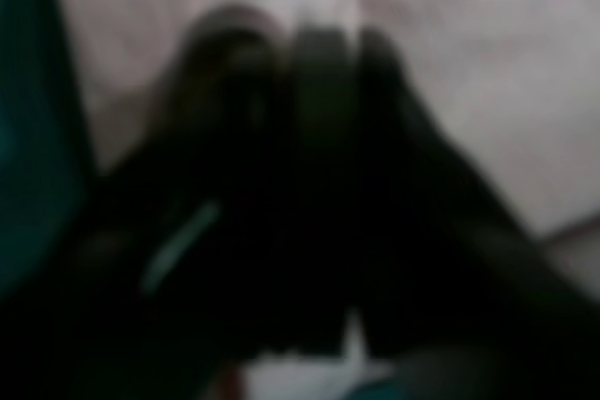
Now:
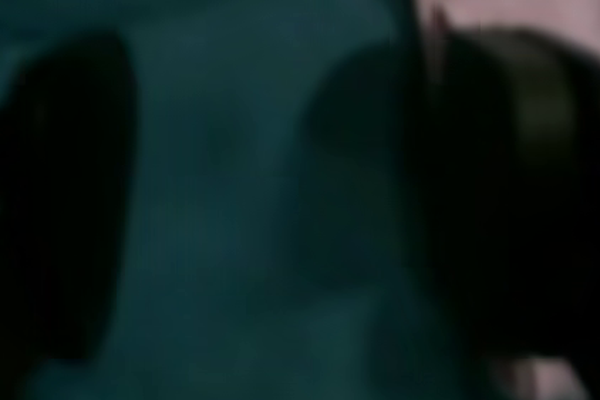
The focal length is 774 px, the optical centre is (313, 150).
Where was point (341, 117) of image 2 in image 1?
out of view
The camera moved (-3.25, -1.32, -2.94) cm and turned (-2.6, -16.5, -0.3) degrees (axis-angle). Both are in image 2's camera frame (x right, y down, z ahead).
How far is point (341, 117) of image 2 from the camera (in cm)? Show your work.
Match in image 1: out of view, so can't triangulate
Depth ≈ 18.2 cm
